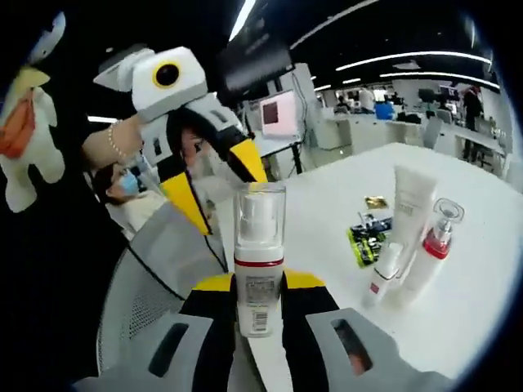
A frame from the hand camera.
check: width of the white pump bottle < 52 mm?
yes
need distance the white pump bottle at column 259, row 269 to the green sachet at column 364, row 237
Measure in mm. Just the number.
314
